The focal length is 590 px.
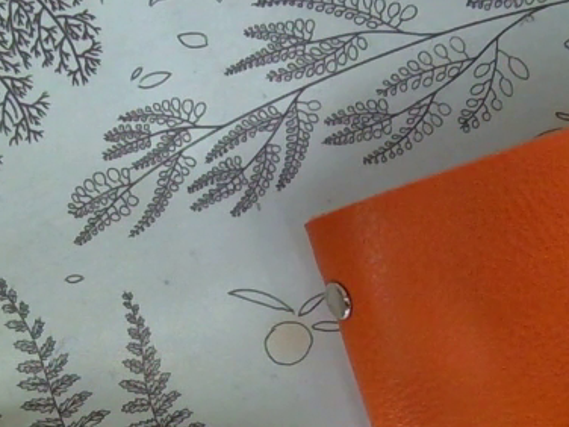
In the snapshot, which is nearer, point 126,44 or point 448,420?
point 448,420

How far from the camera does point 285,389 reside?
104 millimetres

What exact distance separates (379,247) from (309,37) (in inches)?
1.67

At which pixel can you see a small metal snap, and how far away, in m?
(338,294), 0.096 m

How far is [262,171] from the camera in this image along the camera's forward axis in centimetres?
10.8

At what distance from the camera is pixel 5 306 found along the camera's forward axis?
106mm

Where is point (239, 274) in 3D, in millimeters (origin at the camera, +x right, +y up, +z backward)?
(-8, -11, -106)

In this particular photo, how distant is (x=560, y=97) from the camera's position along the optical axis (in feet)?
0.357

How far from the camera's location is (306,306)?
4.16 inches

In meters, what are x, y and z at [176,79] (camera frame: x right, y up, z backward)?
(-0.020, 0.025, -0.110)

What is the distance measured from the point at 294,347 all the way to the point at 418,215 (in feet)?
0.108

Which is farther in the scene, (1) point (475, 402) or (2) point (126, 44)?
(2) point (126, 44)

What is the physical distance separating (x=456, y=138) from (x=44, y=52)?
0.078 meters

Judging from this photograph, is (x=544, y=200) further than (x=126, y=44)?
No

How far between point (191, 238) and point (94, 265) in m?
0.019

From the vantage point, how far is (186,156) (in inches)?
4.28

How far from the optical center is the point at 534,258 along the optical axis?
0.090m

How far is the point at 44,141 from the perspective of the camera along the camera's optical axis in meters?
0.109
